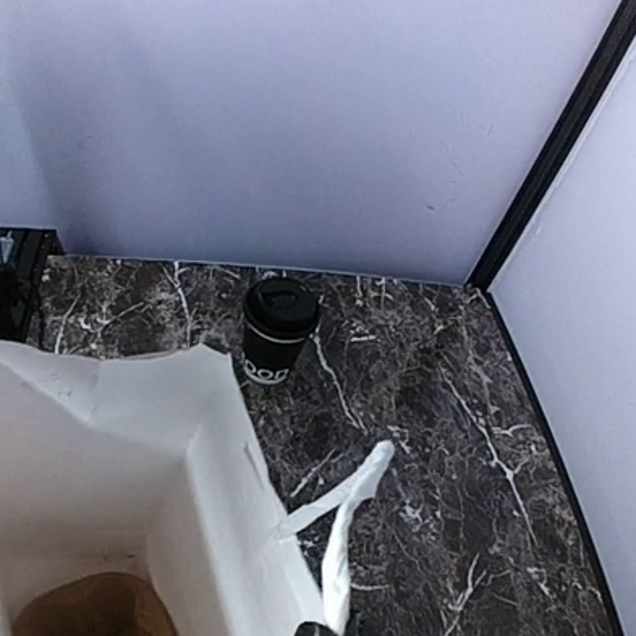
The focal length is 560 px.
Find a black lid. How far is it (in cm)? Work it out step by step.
Pixel: (282, 308)
Edges: (245, 307), (318, 307)
Apparent span = 318 − 245 = 73 px
Physical span ≈ 8.1 cm
Distance from the camera = focal length × physical span ÷ apparent span = 560 × 8.1 ÷ 73 = 62.1 cm
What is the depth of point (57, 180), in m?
0.69
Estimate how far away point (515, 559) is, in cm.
61.8
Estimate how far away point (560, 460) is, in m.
0.74
